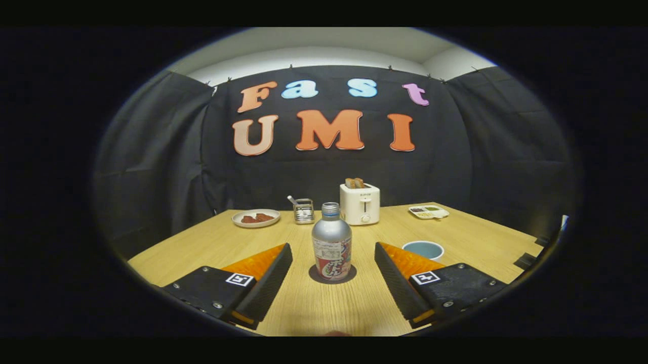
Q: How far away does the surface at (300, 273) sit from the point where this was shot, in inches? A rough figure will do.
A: about 11 in
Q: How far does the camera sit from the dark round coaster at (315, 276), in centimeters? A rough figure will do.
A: about 28 cm
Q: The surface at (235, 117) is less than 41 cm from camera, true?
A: nope
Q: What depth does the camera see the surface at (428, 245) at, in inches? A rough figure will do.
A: about 10 in
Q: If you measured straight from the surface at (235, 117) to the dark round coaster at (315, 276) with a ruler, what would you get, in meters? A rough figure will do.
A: about 1.09 m
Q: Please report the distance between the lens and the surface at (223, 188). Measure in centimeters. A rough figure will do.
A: about 95 cm
